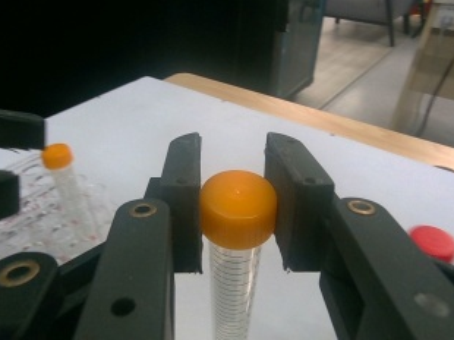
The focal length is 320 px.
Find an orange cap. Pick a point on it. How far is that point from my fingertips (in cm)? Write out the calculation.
Where the fingertips would meet: pixel (235, 182), depth ≈ 11.2 cm
Orange cap: pixel (237, 194), depth ≈ 8.6 cm
Ahead = object depth − fingertip depth = 8.6 − 11.2 = -2.6 cm
Right of the fingertips ≈ -0.2 cm
Down from the fingertips ≈ 0.1 cm
Distance = √(ahead² + right² + down²) = √((-2.6)² + (-0.2)² + 0.1²) = 2.6 cm
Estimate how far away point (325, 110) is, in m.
2.024
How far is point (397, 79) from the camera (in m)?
2.433
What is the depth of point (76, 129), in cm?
50.2
